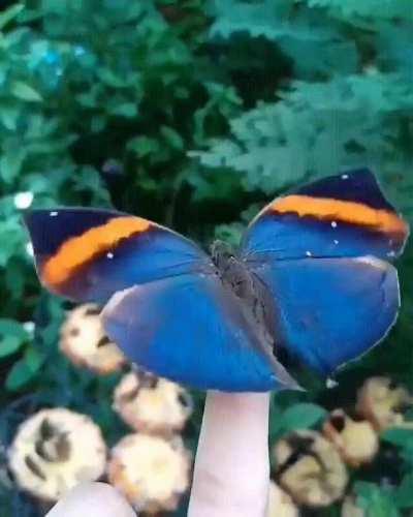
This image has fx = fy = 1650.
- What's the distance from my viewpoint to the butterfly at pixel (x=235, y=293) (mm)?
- ~391 mm
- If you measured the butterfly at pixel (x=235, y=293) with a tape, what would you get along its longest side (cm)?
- ~8 cm
